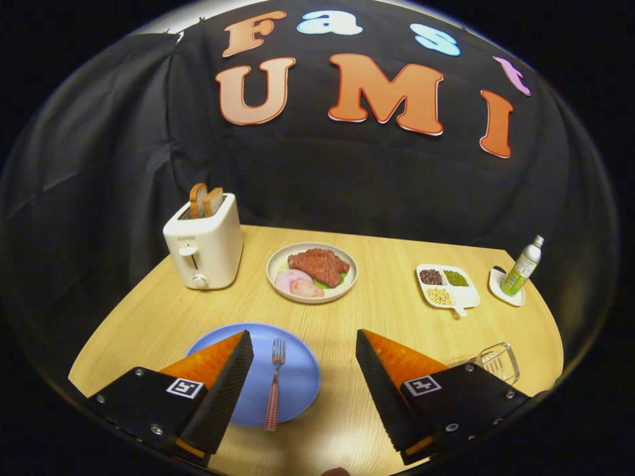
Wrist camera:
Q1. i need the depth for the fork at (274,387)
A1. 23.3 centimeters.

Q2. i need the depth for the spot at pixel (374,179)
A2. 67.9 centimeters.

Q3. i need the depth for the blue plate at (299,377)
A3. 25.3 centimeters.

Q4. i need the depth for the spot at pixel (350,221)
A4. 78.9 centimeters.

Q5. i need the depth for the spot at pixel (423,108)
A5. 49.1 centimeters.

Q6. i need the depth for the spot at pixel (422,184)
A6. 64.9 centimeters.

